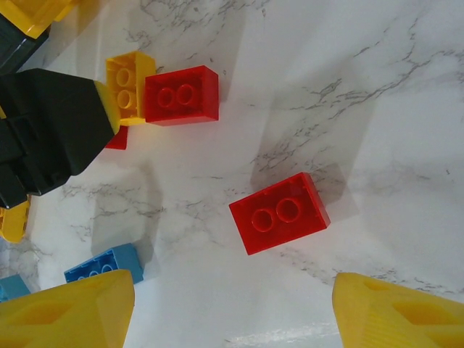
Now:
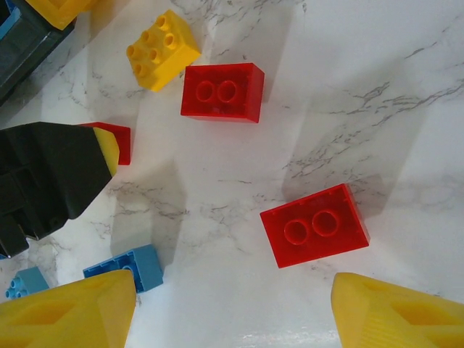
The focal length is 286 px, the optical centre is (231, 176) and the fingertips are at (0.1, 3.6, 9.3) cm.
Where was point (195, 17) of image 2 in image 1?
[164, 23]
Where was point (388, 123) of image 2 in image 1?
[342, 116]
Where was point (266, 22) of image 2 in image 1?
[230, 26]
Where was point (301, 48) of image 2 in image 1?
[262, 50]
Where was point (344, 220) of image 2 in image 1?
[305, 206]
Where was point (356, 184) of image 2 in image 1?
[317, 174]
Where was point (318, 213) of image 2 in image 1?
[281, 201]
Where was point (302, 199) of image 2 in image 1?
[266, 189]
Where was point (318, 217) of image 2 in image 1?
[281, 205]
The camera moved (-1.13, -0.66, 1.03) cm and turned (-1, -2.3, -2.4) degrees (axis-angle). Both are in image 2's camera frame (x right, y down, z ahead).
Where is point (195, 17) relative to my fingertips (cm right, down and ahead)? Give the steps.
Same point in image 1: (164, 23)
Lens distortion: small
Corrected for the turn = (164, 23) rotated by (1, 2.3, 2.4) degrees = (182, 15)
Shift in x = 182 − 195 = -13 px
Pixels from centre = 182 − 231 = -49 px
Depth = (focal length × move right − pixels from centre × move ahead) / shift = (286 × (-1.13) − (-49) × 1.03) / (-13) = (-323.18 − (-50.47)) / (-13) = -272.71 / (-13) = 21.0 cm
Right of the camera ≈ -2.7 cm
Down from the camera ≈ -11.9 cm
From the fingertips = (right, down, depth) − fingertips = (-2.7, -11.9, 21.0) − (0.1, 3.6, 9.3) = (-2.8, -15.5, 11.7) cm
Is that point where the fingertips would close? no
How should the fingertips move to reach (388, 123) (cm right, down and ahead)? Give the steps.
Same point in image 1: (342, 116)
Lens distortion: small
Corrected for the turn = (342, 116) rotated by (1, 2.3, 2.4) degrees = (358, 115)
Shift in x = 358 − 388 = -30 px
Pixels from centre = 358 − 231 = 127 px
Depth = (focal length × move right − pixels from centre × move ahead) / shift = (286 × (-1.13) − 127 × 1.03) / (-30) = (-323.18 − 130.81) / (-30) = -453.99 / (-30) = 15.1 cm
Right of the camera = (x − centre x) × depth / focal length = (388 − 231) × 15.1 / 286 = 8.3 cm
Down from the camera = (y − centre y) × depth / focal length = (123 − 176) × 15.1 / 286 = -2.8 cm
From the fingertips = (right, down, depth) − fingertips = (8.3, -2.8, 15.1) − (0.1, 3.6, 9.3) = (8.2, -6.4, 5.8) cm
Is that point where the fingertips would close? no
